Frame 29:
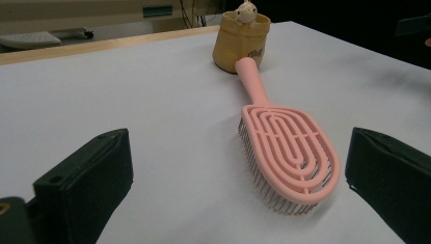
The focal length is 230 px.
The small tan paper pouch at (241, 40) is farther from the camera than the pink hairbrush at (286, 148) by 138 mm.
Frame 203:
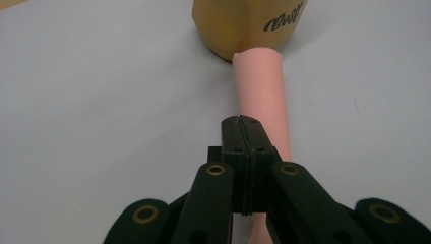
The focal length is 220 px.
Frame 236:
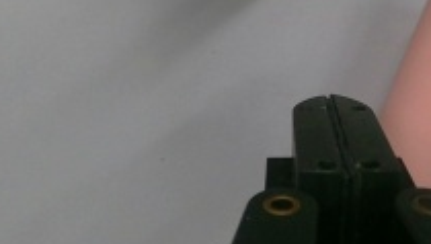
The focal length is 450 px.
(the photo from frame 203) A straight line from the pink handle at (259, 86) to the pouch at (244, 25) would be 46 mm long.
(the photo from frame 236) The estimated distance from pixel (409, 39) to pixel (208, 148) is 75 mm.
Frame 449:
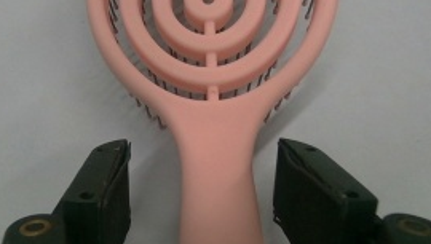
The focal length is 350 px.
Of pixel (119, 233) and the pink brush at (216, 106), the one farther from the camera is the pink brush at (216, 106).
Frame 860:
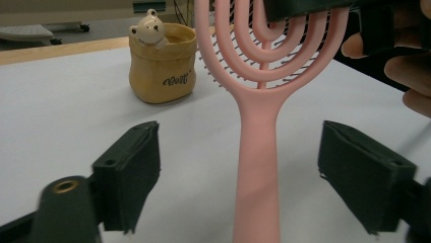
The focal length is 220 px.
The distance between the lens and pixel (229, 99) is 307 mm.
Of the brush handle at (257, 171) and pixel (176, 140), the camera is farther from pixel (176, 140).
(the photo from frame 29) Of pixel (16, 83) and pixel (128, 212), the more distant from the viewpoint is pixel (16, 83).
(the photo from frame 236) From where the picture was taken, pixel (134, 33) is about 156 mm away.
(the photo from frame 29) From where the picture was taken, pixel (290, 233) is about 166 mm away.
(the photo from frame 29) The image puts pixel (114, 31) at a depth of 2054 mm.
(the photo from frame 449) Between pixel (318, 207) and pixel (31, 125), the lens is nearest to pixel (318, 207).
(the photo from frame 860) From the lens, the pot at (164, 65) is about 245 mm away.
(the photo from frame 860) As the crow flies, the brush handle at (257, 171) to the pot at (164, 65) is 179 mm.
